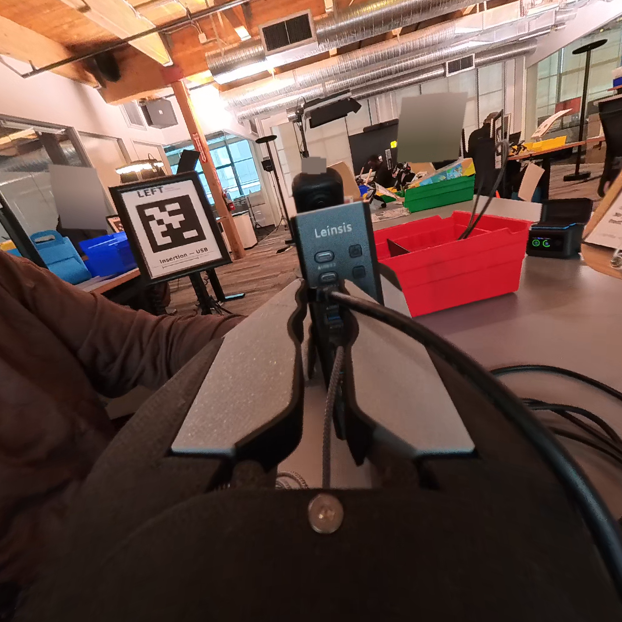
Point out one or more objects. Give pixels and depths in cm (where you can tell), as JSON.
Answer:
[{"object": "braided cable", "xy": [330, 400]}, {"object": "black cable", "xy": [449, 354]}, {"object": "red bin", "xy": [449, 262], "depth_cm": 39.5}]

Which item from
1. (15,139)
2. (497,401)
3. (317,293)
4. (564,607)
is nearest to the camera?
(564,607)

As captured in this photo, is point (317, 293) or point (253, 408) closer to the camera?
point (253, 408)

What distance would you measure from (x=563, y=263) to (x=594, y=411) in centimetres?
35.8

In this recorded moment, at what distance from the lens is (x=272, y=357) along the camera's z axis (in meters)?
0.09

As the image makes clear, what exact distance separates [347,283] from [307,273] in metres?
0.03

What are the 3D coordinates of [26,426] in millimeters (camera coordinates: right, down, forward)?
(-283, 115, 309)

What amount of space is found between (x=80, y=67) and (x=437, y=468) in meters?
6.26

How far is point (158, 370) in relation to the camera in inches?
17.14

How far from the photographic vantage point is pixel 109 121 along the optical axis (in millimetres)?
4733

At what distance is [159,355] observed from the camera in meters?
0.43

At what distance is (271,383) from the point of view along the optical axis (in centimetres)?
8.0

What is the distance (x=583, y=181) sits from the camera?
464.4 centimetres

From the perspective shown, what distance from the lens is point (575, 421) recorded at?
8.59 inches

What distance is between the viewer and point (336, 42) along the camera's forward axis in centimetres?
393.3

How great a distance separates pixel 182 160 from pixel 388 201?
61.64 inches

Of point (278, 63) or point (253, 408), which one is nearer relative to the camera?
point (253, 408)

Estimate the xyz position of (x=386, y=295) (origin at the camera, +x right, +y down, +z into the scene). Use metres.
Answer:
(0.059, -0.012, 0.229)
